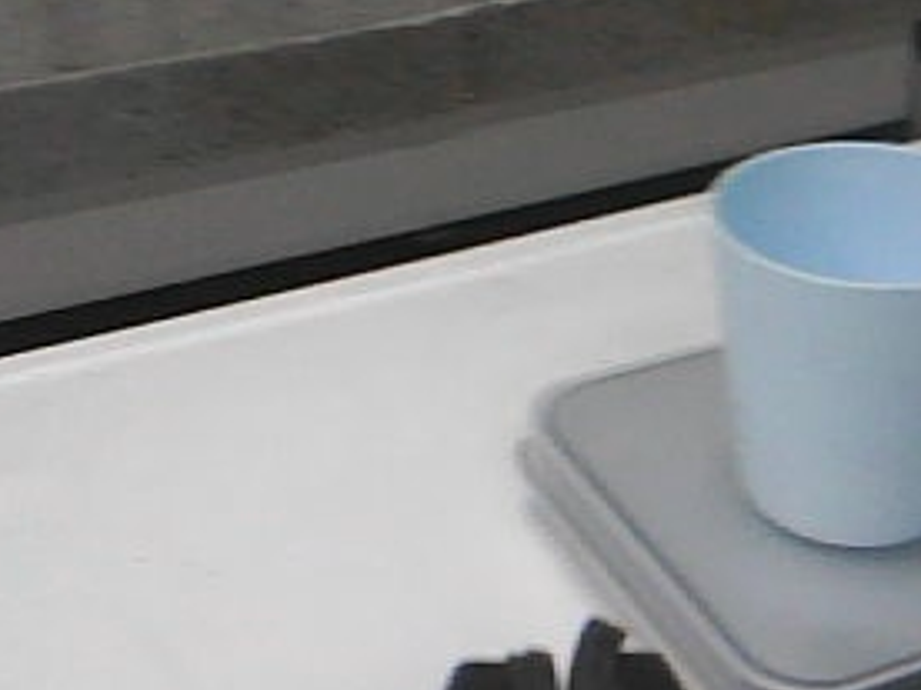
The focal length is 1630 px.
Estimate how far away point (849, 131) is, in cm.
71.5
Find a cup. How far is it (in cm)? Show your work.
Location: (882, 218)
Endpoints: (869, 145), (869, 545)
Size in the image = 545 - 145 = 400 px
Real size ≈ 10.3 cm
Distance = focal length * real size / size in the image = 1630 * 10.3 / 400 = 42.0 cm
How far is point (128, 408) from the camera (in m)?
0.544
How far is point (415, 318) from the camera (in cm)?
59.4
